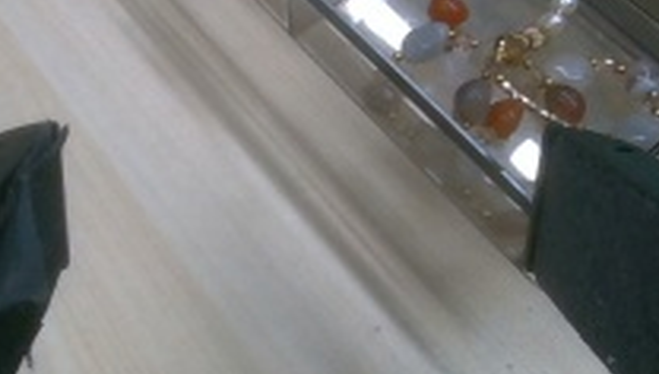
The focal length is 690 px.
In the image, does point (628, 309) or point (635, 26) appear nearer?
point (628, 309)

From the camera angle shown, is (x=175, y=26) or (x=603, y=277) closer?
(x=603, y=277)

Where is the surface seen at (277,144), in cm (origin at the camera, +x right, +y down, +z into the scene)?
(-1.4, -1.2, 18.4)

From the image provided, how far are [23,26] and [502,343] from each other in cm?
15.4

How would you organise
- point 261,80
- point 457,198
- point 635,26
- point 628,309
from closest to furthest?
point 628,309, point 457,198, point 635,26, point 261,80

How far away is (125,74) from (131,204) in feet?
0.127

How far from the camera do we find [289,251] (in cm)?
17.4

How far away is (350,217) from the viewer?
0.589ft

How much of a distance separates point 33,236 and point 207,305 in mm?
88

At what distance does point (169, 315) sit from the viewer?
0.165 metres

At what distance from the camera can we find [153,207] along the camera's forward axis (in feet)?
0.571

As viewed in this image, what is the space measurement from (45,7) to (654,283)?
0.173 m

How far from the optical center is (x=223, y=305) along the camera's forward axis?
0.168 meters

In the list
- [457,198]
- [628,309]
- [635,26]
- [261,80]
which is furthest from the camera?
[261,80]

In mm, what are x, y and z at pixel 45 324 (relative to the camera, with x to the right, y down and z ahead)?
(-68, 33, 161)

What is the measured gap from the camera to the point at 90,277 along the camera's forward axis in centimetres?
16.6

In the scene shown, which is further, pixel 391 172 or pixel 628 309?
pixel 391 172

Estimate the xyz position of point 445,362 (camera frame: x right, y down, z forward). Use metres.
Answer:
(0.026, 0.040, 0.170)

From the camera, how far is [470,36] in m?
0.160

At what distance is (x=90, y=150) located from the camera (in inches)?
6.97

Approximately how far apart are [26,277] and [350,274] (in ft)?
0.337

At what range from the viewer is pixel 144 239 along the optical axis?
0.171m

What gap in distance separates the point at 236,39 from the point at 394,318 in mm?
87
